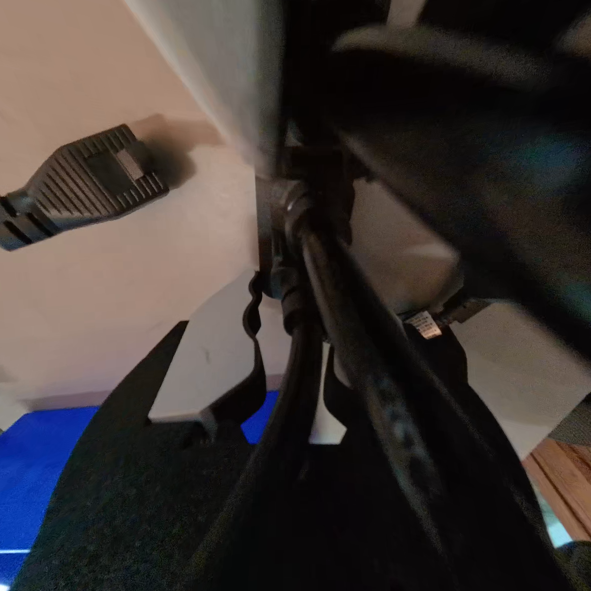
If I drew a straight line from the tabletop seen at (96,271) to the ribbed plug seen at (92,179), how long would it be?
A) 8.7 cm
B) 4.3 cm
C) 2.1 cm

A

In this image, which is closer: the ribbed plug seen at (92,179) or the point at (536,299)?
A) the ribbed plug seen at (92,179)
B) the point at (536,299)

B

Tell me which of the point at (279,375) and the point at (257,269) is more distant from the lens.
A) the point at (257,269)
B) the point at (279,375)

B

What's the depth to the tabletop seen at (96,271)?
A) 15.8 cm
B) 10.3 cm

A

